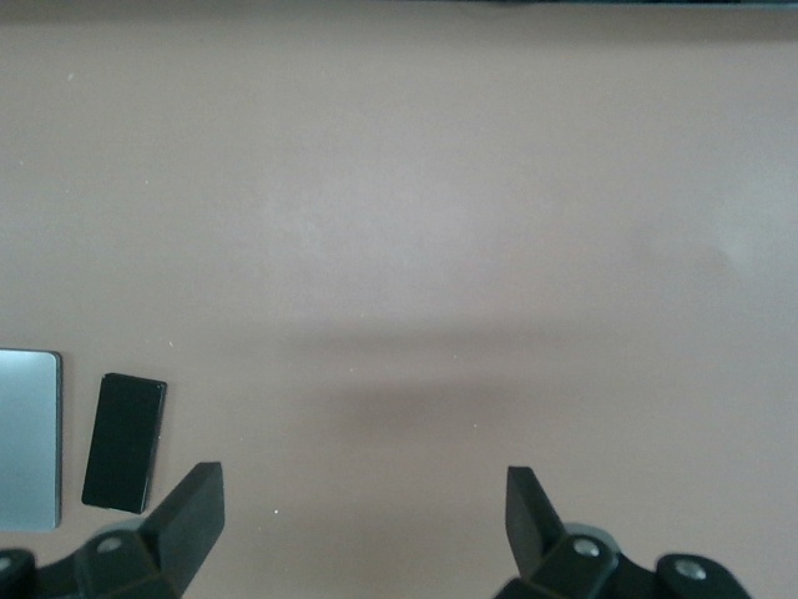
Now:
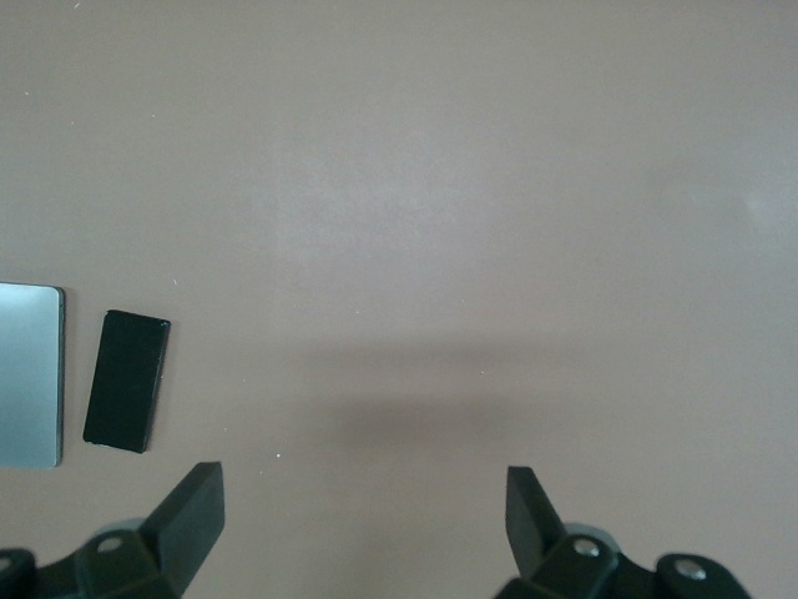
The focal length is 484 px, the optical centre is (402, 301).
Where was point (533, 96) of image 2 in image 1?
[519, 156]
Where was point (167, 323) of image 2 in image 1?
[164, 385]
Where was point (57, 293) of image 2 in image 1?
[55, 358]
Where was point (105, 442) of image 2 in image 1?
[104, 504]
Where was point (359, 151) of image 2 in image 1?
[350, 213]
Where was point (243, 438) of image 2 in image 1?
[241, 495]
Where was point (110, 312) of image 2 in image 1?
[107, 375]
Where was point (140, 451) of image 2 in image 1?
[139, 511]
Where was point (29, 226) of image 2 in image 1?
[25, 292]
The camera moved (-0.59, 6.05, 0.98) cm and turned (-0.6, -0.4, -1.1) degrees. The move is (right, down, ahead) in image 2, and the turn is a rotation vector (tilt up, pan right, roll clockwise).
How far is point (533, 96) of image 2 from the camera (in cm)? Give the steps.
Match in image 1: (519, 156)
Lens distortion: small
With the camera's turn undone = (519, 156) rotated by (0.6, 0.4, 1.1) degrees = (526, 153)
Shift in y = 153 - 96 = 57 px
Pixels from centre = 153 - 301 = -148 px
Depth = (focal length * move down - pixels from centre * move ahead) / shift = (484 * 6.05 - (-148) * 0.98) / 57 = (2928.2 - (-145.04)) / 57 = 3073.24 / 57 = 53.9 cm
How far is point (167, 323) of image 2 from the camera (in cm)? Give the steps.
Match in image 1: (164, 385)
Lens distortion: small
With the camera's turn undone = (164, 385) rotated by (0.6, 0.4, 1.1) degrees = (167, 375)
Shift in y = 375 - 323 = 52 px
Pixels from centre = 375 - 301 = 74 px
Depth = (focal length * move down - pixels from centre * move ahead) / shift = (484 * 6.05 - 74 * 0.98) / 52 = (2928.2 - 72.52) / 52 = 2855.68 / 52 = 54.9 cm
